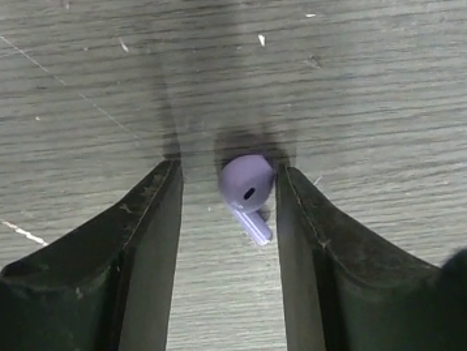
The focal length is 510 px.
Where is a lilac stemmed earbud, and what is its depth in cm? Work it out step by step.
Position in the image: (247, 180)
Endpoints: (223, 198), (266, 199)
Span in pixels = √((266 − 223)² + (199 − 198)²) = 43 px
Actual span ≈ 1.3 cm
Depth = focal length × actual span ÷ span in pixels = 510 × 1.3 ÷ 43 = 15.4 cm
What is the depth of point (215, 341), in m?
0.195
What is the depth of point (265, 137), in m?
0.145
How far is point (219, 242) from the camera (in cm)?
16.7
